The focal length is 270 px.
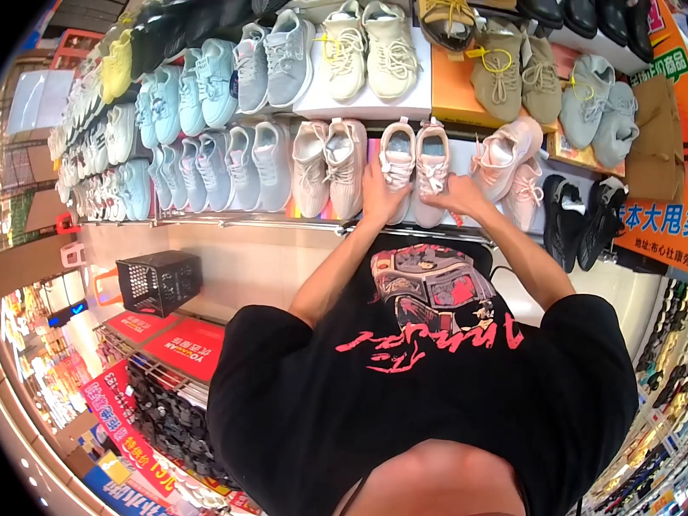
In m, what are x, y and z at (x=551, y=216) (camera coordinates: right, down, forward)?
(0.480, -0.098, 0.471)

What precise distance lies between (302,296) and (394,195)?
0.896 ft

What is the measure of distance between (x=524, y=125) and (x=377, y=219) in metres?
0.349

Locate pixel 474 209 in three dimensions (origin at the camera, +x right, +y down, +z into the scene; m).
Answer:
(0.236, -0.088, 0.432)

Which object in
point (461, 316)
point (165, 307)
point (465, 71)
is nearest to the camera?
point (461, 316)

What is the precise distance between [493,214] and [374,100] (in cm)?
32.4

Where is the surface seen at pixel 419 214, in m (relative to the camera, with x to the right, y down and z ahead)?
(0.169, -0.099, 0.573)

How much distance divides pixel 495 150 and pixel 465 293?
280 mm

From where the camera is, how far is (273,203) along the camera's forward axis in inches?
26.42

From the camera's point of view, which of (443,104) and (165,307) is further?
(165,307)

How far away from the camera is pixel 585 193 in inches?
18.17

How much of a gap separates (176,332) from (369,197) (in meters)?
1.809

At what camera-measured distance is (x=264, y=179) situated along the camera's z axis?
62.0cm

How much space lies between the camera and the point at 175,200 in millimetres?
762

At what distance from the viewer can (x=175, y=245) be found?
77.59 inches

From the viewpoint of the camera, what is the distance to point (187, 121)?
549 millimetres

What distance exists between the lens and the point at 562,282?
325 millimetres

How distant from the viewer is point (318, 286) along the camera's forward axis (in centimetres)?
45.2

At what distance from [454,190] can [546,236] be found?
0.946 feet

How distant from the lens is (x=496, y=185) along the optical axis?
0.466 m

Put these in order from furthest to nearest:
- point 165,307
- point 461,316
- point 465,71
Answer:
point 165,307 → point 465,71 → point 461,316

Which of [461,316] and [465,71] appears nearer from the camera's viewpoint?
[461,316]
